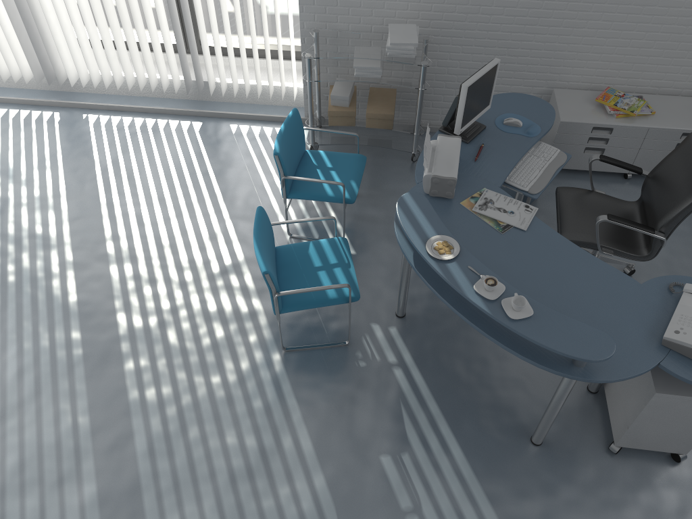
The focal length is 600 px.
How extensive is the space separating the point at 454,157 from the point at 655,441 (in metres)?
1.76

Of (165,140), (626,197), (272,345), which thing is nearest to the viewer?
(272,345)

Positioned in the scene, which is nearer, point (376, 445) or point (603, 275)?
point (603, 275)

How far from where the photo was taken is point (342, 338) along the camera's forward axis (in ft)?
11.7

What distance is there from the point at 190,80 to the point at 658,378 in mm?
4115

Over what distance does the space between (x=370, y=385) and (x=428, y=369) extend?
35cm

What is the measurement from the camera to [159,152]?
474 cm

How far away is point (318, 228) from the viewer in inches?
165

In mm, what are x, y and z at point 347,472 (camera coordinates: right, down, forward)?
(9, 1071, 3019)

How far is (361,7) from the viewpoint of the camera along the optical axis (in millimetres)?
4257

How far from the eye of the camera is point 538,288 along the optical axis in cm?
285

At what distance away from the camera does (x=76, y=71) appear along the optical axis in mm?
5114

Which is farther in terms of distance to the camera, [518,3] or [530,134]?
[518,3]

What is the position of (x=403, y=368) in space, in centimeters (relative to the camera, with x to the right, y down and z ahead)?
(33, 62, 342)

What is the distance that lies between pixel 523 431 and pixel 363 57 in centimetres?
259

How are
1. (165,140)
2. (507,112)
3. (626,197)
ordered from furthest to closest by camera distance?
(165,140)
(626,197)
(507,112)

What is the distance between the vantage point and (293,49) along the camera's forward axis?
15.4ft

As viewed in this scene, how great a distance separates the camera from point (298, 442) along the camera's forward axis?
312 centimetres

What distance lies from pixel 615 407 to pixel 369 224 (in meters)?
1.95

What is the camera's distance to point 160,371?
3404 millimetres

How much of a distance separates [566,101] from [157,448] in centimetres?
360

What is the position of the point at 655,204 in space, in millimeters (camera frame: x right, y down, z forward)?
(1773, -316, 3438)

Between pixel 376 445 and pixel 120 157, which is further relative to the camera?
pixel 120 157
